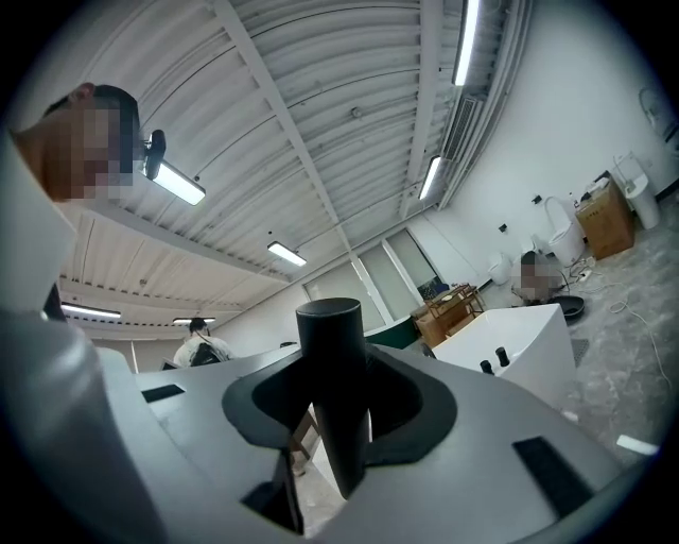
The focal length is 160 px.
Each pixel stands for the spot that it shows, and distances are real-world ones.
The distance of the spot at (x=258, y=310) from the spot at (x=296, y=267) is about 6.7 feet.
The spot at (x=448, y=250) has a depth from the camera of 13.0 feet.
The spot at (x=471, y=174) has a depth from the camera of 9.3 feet.
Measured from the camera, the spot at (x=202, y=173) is 4.1 feet away.
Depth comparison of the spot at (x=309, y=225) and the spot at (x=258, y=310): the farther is the spot at (x=258, y=310).
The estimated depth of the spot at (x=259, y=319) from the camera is 15.4 feet.
